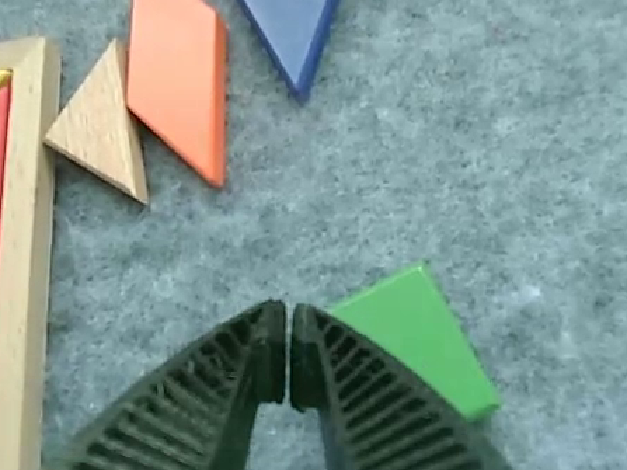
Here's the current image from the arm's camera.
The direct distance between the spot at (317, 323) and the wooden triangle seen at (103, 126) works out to 8.5 centimetres.
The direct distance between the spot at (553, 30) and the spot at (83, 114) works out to 12.5 centimetres.
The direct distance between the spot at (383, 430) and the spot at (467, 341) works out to 5.8 centimetres.
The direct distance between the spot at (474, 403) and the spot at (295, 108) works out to 8.6 centimetres.
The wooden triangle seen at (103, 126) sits 16.6 centimetres from the camera.
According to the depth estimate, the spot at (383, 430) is 9.4 centimetres from the camera.
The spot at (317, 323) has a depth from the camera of 12.0 centimetres.
